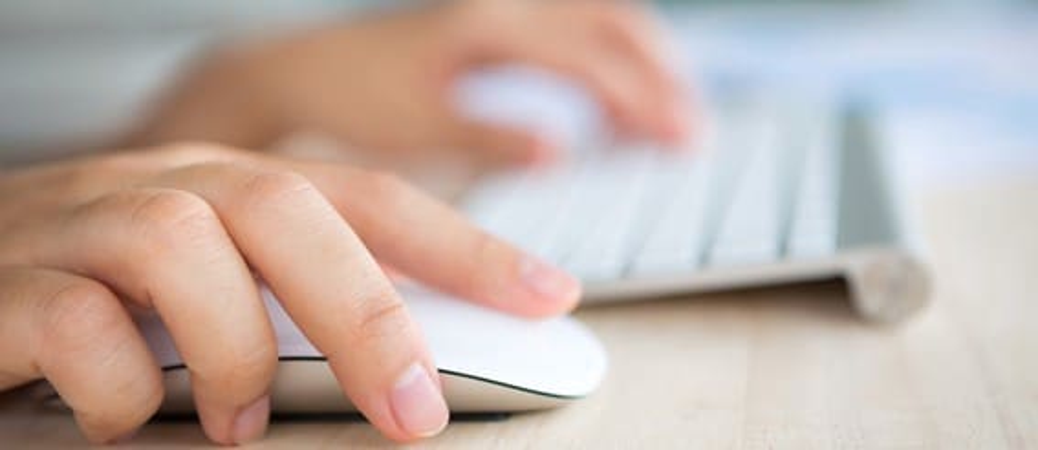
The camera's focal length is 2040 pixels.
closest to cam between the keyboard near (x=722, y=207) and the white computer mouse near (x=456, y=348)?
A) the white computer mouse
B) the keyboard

A)

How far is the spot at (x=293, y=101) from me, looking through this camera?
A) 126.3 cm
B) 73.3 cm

B)

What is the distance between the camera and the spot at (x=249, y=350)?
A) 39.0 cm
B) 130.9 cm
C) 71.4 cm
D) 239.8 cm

A)

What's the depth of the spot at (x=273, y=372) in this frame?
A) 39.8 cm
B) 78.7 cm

A)

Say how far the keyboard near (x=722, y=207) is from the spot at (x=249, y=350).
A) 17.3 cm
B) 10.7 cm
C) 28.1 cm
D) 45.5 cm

A)

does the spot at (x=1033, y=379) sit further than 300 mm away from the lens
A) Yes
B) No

A)

